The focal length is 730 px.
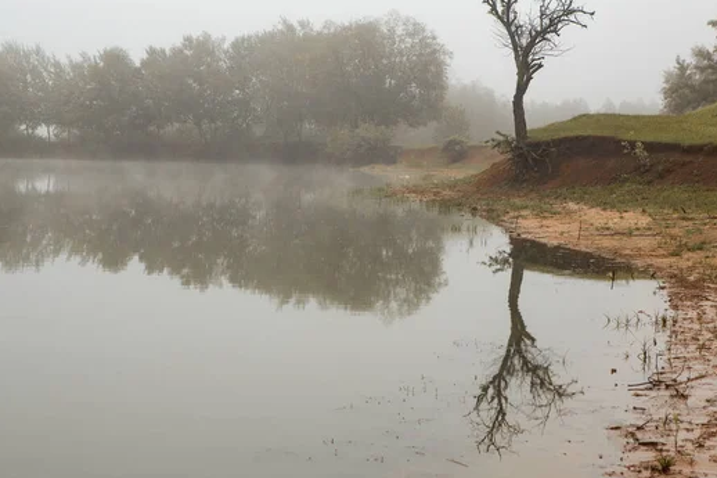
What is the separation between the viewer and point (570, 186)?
116 ft

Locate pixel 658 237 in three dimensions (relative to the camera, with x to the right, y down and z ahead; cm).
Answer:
(863, -4, 2116)

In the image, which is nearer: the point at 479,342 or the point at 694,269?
the point at 479,342

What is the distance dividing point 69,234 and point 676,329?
63.4ft

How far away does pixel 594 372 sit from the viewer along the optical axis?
1010 cm

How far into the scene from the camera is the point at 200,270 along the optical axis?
18023 millimetres

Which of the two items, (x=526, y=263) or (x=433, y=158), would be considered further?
(x=433, y=158)

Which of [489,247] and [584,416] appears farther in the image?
[489,247]

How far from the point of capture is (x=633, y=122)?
38381 mm

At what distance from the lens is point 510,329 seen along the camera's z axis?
12604 mm

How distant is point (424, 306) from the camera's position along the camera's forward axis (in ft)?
47.4

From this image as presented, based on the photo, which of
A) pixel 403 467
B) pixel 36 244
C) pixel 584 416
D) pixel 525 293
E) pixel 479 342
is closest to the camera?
pixel 403 467

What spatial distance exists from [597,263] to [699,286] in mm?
3615

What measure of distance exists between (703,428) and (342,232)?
18412 mm

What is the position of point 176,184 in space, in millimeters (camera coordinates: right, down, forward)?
(-12333, -3658, 49597)

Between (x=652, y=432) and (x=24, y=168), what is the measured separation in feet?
230

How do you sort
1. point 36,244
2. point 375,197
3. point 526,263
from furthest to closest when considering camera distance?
1. point 375,197
2. point 36,244
3. point 526,263

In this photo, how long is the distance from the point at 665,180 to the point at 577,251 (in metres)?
13.6

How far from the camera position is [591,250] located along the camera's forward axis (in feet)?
66.5

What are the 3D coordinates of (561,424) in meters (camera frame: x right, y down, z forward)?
(2.29, 2.09, 8.27)

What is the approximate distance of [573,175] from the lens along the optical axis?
119 feet

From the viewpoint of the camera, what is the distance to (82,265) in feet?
61.1

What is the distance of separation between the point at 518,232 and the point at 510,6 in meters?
19.9
